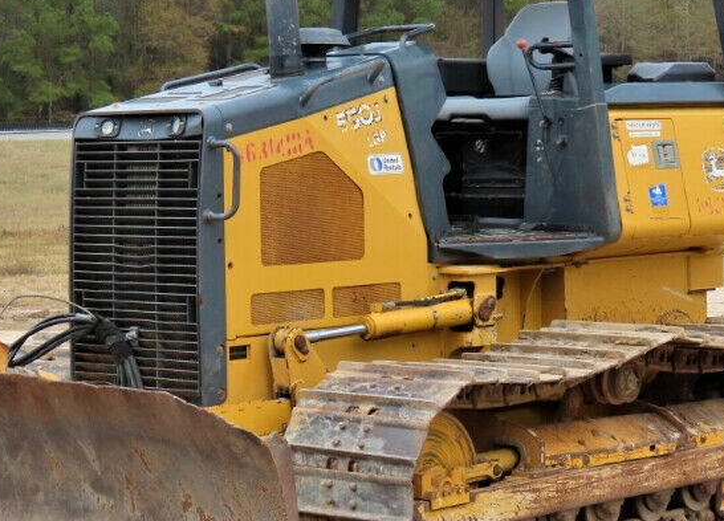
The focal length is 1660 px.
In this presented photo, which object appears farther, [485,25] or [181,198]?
[485,25]

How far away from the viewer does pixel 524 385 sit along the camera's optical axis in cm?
724

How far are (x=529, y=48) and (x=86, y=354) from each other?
2.69 metres

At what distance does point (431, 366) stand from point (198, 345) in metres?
1.00

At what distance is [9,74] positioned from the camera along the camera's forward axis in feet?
175

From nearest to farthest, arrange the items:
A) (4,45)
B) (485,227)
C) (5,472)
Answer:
(5,472)
(485,227)
(4,45)

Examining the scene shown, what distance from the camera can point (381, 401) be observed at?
666 cm

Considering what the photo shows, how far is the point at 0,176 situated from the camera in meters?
31.2

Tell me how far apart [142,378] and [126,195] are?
0.81 metres

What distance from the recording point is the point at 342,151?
7.50m

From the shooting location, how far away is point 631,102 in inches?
330

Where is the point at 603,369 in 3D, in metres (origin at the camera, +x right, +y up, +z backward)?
(1.05, -0.47, -7.32)

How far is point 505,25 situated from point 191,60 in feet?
141

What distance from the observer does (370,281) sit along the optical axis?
768 centimetres

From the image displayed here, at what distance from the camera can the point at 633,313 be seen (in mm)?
8879

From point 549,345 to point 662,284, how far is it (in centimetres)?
158

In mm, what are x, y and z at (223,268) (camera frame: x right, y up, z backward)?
(-592, -34, -7073)

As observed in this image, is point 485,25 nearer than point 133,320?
No

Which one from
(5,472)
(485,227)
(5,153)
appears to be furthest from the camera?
(5,153)

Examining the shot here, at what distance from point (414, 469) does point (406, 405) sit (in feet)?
0.98

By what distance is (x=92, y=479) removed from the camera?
657 cm

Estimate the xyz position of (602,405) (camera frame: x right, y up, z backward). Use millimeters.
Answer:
(1178, -707, -8226)

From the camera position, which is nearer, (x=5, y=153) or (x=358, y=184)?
(x=358, y=184)
